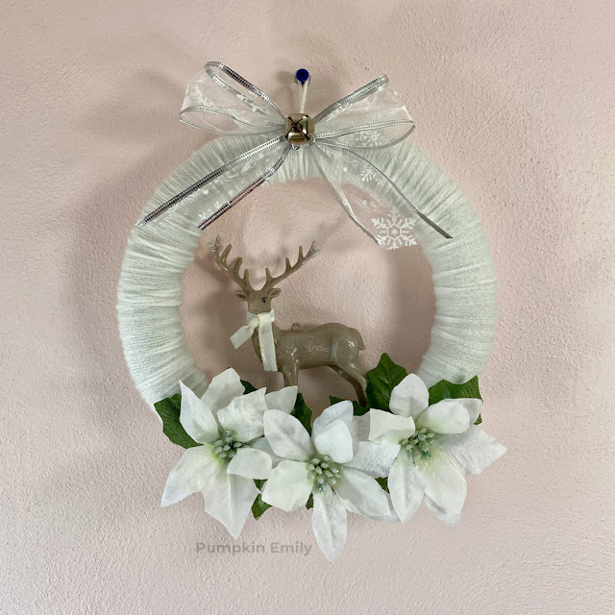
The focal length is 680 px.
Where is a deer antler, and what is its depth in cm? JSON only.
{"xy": [290, 267], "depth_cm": 45.4}
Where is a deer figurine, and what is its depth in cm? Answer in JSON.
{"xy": [293, 340], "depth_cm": 45.4}
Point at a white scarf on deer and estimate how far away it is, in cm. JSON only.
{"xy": [262, 337], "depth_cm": 44.7}
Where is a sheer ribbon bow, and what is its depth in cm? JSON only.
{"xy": [307, 134], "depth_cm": 43.2}
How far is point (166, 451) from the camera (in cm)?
51.2
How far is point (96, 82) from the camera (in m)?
0.477
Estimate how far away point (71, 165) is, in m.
0.483
